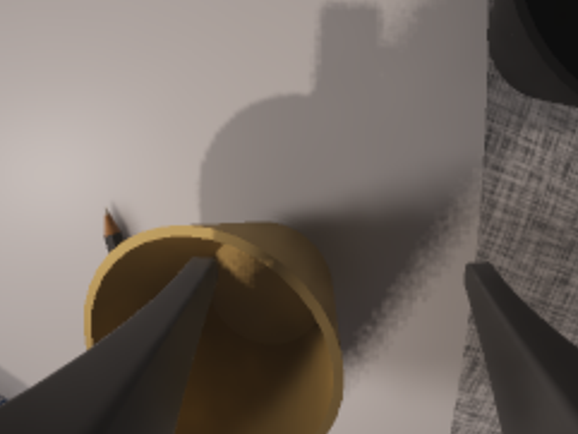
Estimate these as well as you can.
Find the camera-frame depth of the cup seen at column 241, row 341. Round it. 0.20 meters
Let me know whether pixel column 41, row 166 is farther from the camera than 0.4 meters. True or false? false
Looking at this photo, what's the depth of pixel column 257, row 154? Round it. 0.19 meters
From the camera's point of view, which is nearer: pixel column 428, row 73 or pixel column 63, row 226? pixel column 428, row 73
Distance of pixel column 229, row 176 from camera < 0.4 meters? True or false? true
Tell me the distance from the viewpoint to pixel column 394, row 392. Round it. 0.20 meters
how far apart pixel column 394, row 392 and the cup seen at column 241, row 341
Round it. 0.07 meters
